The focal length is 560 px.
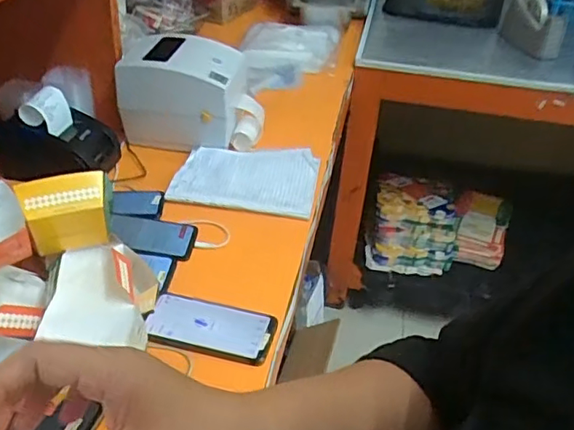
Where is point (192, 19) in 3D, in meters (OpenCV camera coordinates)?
(-0.260, -0.528, 1.547)

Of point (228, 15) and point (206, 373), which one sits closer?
point (206, 373)

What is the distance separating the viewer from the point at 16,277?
0.699 meters

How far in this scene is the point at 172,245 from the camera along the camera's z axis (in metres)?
0.836

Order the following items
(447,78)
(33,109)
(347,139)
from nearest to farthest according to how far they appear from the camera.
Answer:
(33,109) → (447,78) → (347,139)

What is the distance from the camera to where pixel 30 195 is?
2.216ft

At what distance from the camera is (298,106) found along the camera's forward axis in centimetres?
144.1

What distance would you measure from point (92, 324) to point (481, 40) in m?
1.487

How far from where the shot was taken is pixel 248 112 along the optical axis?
3.634 ft

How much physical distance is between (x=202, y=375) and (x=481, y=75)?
1.025 meters

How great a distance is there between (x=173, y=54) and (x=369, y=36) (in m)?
0.776

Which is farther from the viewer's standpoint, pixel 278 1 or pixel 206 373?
pixel 278 1

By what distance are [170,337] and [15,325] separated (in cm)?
18.5

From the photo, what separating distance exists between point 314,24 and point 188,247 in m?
0.967

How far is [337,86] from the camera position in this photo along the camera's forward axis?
1455 mm

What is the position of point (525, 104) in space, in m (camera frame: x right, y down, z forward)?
(0.561, -0.258, 1.403)

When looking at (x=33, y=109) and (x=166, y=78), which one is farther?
(x=166, y=78)

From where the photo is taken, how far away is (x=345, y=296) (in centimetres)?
185.1

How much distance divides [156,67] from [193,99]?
0.286 feet

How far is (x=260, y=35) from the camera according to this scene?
59.70 inches

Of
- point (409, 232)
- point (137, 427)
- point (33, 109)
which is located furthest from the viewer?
point (409, 232)

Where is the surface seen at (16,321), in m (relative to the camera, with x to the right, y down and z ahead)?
(-0.307, 0.121, 0.611)

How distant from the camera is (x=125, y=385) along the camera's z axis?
0.859 ft
